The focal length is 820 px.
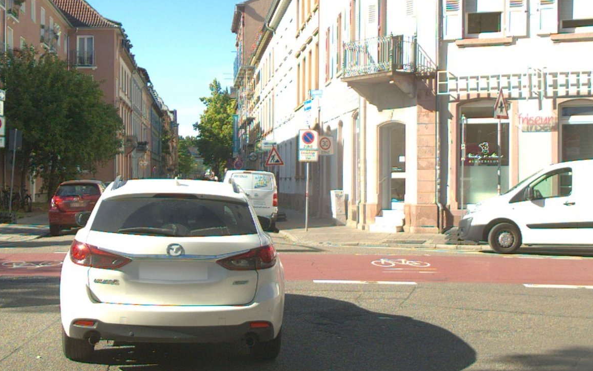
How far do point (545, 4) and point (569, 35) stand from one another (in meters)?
0.98

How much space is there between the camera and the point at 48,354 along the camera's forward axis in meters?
6.18

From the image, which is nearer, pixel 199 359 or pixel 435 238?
pixel 199 359

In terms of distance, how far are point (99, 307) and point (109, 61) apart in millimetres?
57618

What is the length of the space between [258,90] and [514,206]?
176ft

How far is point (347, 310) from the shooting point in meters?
9.47

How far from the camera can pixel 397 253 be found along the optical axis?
16678mm

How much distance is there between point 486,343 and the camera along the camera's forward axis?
7.79 meters

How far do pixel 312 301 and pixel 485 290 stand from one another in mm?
2635

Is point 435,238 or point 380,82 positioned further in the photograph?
point 380,82

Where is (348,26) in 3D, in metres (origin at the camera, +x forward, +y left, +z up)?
(27.08, -1.71, 4.97)

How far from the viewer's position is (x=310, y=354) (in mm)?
7131

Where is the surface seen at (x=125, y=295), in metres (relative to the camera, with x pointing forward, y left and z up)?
(5.85, 1.23, -0.75)

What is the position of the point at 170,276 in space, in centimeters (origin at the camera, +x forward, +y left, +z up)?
(585, 91, -62)

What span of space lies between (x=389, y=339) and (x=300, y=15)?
34267mm

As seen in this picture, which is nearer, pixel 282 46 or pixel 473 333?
pixel 473 333

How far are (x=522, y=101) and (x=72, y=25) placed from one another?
150ft

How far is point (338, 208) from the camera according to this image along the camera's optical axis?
27.7m

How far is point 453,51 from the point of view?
22.9m

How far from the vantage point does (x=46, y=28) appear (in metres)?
50.4

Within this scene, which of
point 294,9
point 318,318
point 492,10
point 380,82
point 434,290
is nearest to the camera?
point 318,318

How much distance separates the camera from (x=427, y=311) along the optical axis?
955cm

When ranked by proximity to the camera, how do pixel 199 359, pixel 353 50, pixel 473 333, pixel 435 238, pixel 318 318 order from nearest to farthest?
pixel 199 359
pixel 473 333
pixel 318 318
pixel 435 238
pixel 353 50
